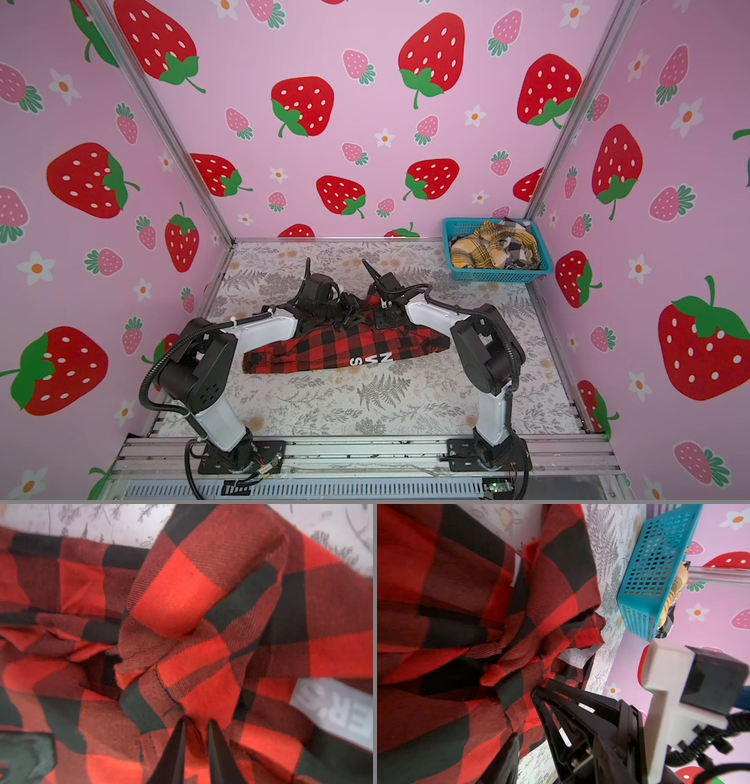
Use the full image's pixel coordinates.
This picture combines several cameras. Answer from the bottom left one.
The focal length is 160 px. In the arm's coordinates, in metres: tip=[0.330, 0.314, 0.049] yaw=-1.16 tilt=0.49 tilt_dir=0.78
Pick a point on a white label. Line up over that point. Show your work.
White label: at (363, 722)
Where the gripper would land: (194, 730)
Gap right in the image ≈ 0.095 m
Gap up in the image ≈ 0.007 m
Image right, in the arm's axes = (cos(yaw), sin(yaw)) = (cos(-1.16), sin(-1.16)) = (0.399, -0.917)
Image up, in the arm's axes = (-sin(yaw), cos(yaw)) = (0.917, 0.399)
Move = gap right × image right + gap up × image up = 0.095 × (0.399, -0.917) + 0.007 × (0.917, 0.399) = (0.044, -0.084) m
New position = tip + move = (0.330, 0.314) + (0.044, -0.084) = (0.374, 0.230) m
Distance to move = √(0.044² + (-0.084)²) = 0.095 m
Already lined up (within 0.02 m)? 0.095 ≥ 0.02, so no
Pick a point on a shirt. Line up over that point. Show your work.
Shirt: at (194, 601)
Where the gripper would land: (194, 730)
Gap right in the image ≈ 0.004 m
Gap up in the image ≈ 0.067 m
Image right, in the arm's axes = (cos(yaw), sin(yaw)) = (cos(-1.16), sin(-1.16)) = (0.399, -0.917)
Image up, in the arm's axes = (-sin(yaw), cos(yaw)) = (0.917, 0.399)
Move = gap right × image right + gap up × image up = 0.004 × (0.399, -0.917) + 0.067 × (0.917, 0.399) = (0.063, 0.023) m
New position = tip + move = (0.330, 0.314) + (0.063, 0.023) = (0.393, 0.337) m
Distance to move = √(0.063² + 0.023²) = 0.067 m
Already lined up (within 0.02 m)? 0.067 ≥ 0.02, so no
